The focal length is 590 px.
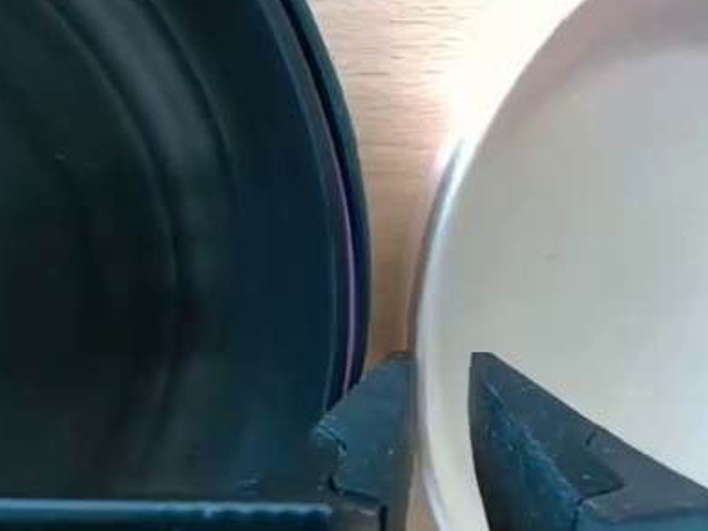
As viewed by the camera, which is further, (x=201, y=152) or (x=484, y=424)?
(x=201, y=152)

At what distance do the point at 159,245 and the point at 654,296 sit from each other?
119 millimetres

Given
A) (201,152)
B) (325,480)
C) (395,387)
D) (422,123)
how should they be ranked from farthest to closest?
1. (422,123)
2. (201,152)
3. (395,387)
4. (325,480)

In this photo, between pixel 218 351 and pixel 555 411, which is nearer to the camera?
pixel 555 411

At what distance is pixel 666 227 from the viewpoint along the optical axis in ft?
0.47

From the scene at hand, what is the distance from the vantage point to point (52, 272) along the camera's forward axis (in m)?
0.12

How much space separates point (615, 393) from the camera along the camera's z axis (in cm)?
15.0

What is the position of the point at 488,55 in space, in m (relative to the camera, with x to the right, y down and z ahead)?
(0.031, -0.049, 0.136)

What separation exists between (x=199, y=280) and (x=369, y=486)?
0.07 metres

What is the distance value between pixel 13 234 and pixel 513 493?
10.3 centimetres

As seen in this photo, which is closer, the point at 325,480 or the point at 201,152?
the point at 325,480

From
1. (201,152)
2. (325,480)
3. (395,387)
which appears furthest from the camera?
(201,152)

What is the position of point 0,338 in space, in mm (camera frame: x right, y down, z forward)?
(-70, 15, 121)

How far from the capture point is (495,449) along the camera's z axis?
0.276 ft

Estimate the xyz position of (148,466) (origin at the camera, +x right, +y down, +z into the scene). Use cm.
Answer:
(-4.5, 4.4, 13.2)

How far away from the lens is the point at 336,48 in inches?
5.15

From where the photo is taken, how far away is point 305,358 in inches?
4.45

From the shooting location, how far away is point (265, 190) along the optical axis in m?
0.11

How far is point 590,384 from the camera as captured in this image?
0.15 meters

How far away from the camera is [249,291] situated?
0.12 metres

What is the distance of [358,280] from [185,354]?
4.3 centimetres

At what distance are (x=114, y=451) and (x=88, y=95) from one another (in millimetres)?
74

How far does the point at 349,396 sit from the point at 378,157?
0.07m
